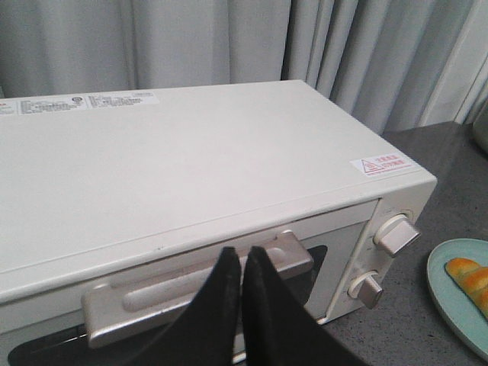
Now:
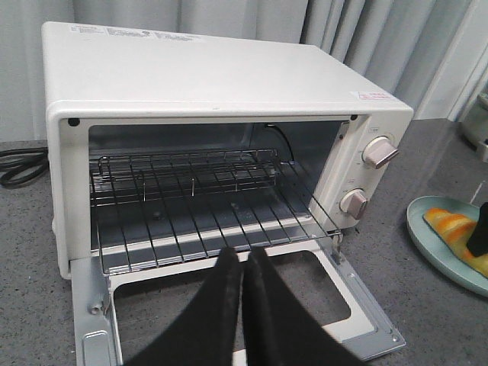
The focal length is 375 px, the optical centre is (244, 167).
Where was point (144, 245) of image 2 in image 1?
out of view
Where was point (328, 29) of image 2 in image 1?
[314, 45]
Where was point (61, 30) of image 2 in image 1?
out of view
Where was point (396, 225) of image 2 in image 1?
[415, 283]
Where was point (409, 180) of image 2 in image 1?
[422, 214]
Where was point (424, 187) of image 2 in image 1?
[441, 221]
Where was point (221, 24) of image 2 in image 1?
[185, 57]
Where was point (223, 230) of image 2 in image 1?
hidden
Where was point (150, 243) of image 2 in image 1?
out of view
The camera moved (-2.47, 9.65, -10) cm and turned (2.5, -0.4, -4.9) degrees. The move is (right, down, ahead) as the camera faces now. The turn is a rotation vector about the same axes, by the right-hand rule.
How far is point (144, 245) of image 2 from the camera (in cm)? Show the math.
Match in image 1: out of view, so can't triangulate
Depth ≈ 38.3 cm
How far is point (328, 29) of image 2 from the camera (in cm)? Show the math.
Match in image 1: (314, 45)
Lens distortion: small
Corrected for the turn = (314, 45) rotated by (-2.5, 0.4, 4.9) degrees = (325, 69)
Shift in y = 69 - 29 = 40 px
Pixels from centre = 69 - 167 = -98 px
Depth = (focal length * move down - pixels from centre * move ahead) / shift = (375 * 9.65 - (-98) * (-10)) / 40 = (3618.75 - 980) / 40 = 2638.75 / 40 = 66.0 cm
